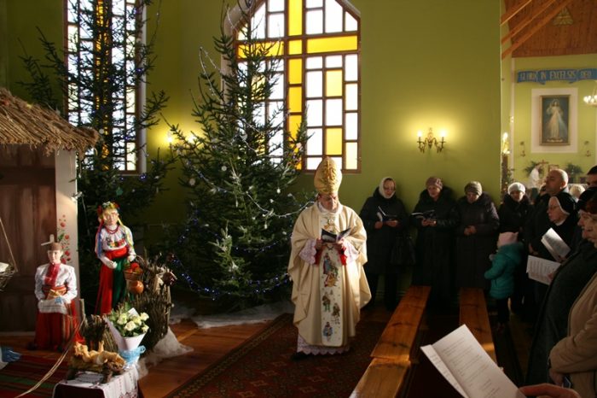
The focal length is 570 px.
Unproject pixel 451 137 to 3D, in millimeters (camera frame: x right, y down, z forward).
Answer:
(2339, -932, 8742)

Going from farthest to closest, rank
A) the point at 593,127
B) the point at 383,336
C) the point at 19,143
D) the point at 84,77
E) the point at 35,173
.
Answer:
1. the point at 593,127
2. the point at 84,77
3. the point at 35,173
4. the point at 19,143
5. the point at 383,336

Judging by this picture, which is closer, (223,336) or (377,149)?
(223,336)

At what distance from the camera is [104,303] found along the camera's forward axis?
259 inches

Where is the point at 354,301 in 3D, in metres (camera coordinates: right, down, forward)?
(0.62, 1.13, 6.33)

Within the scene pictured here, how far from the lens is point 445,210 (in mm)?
8297

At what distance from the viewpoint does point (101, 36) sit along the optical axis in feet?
29.5

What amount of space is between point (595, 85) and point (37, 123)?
18.9 meters

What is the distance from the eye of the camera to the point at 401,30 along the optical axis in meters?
8.91

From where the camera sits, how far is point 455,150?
872 cm

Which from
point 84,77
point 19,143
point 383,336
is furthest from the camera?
point 84,77

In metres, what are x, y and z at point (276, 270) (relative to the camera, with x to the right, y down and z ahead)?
(-0.31, 1.02, 8.17)

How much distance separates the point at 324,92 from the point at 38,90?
4.49 meters

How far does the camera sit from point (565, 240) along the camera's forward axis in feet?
19.2

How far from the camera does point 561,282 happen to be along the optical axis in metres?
3.41

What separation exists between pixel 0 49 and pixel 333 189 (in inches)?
255

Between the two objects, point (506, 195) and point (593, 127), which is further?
point (593, 127)

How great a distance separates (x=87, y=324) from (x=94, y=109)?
4969mm

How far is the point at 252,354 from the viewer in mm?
6410

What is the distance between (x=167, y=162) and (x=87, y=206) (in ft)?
4.98

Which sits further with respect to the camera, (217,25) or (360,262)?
(217,25)

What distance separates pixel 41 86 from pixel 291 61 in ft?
13.1

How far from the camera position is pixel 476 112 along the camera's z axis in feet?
28.5
